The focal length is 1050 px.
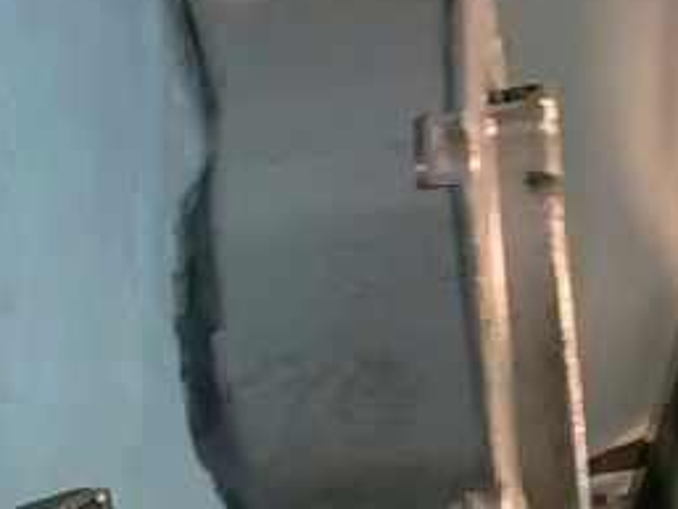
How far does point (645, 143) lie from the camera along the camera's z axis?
0.82 meters

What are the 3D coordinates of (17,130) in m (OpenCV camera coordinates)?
(-0.104, -0.039, 0.345)

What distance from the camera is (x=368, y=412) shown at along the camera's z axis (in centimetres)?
9.0

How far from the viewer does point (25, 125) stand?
0.35 metres

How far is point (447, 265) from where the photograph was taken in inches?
3.49

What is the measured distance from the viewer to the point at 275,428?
0.09m

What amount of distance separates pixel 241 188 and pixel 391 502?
31 mm

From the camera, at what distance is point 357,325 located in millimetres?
90

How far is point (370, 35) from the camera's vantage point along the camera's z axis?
10.1cm

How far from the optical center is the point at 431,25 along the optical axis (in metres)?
0.10

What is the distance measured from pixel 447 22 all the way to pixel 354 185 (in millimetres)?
20

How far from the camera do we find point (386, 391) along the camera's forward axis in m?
0.09

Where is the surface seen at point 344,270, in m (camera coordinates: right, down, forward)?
(0.001, 0.002, 0.091)

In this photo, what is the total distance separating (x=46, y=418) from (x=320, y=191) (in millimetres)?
259

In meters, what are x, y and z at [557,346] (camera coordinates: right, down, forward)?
(0.021, 0.009, 0.099)
